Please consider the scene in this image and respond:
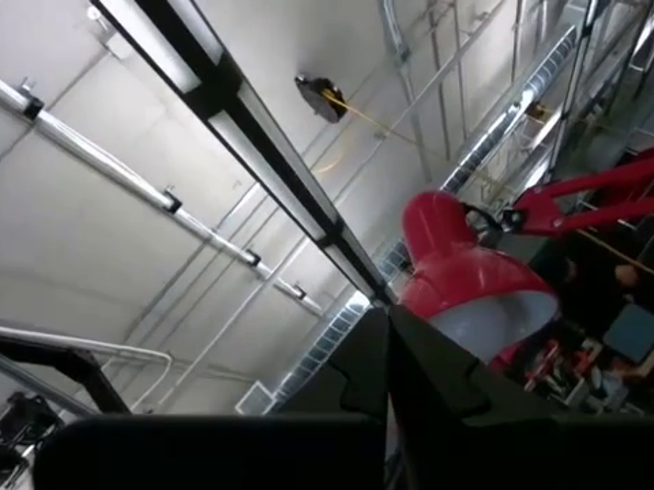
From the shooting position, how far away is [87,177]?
6.994 ft

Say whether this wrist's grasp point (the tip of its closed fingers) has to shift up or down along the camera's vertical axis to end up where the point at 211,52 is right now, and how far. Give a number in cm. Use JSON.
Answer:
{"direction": "up", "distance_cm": 61.6}

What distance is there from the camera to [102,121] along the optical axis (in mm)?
2041

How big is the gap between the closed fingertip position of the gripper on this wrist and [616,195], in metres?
0.326

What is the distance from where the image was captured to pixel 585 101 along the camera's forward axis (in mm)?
4474

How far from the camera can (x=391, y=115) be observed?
3.414 meters

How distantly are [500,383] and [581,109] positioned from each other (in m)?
5.345

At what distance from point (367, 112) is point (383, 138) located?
332mm

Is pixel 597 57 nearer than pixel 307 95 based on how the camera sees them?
No

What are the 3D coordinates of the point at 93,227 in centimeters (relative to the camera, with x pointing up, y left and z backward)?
(8.7, 119.7, -229.1)

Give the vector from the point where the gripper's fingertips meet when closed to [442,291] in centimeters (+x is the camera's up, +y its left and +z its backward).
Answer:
(-1.2, -6.2, -18.0)

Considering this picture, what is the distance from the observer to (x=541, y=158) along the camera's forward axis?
14.778 feet

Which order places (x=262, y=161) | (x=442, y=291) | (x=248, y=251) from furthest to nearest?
(x=248, y=251) > (x=262, y=161) > (x=442, y=291)

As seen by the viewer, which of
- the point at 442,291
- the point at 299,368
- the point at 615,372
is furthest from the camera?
the point at 299,368

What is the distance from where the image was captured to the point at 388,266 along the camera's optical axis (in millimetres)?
4244

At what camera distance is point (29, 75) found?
1751 millimetres

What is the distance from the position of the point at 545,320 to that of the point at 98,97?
7.018 feet

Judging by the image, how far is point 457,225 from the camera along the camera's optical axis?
1.137 ft

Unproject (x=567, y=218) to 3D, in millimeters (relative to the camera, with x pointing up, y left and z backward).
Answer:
(21, -190, -340)

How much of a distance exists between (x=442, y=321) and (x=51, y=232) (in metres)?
2.327

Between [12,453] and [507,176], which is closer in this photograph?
[12,453]

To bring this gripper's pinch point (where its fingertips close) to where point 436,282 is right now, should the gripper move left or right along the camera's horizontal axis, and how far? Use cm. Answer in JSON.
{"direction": "right", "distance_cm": 6.1}

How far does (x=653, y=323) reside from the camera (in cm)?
199.2

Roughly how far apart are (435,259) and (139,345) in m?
3.001

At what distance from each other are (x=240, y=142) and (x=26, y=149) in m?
0.988

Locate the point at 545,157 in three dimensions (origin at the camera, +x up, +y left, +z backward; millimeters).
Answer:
(911, -2270, -4490)

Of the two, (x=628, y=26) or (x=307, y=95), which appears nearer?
(x=307, y=95)
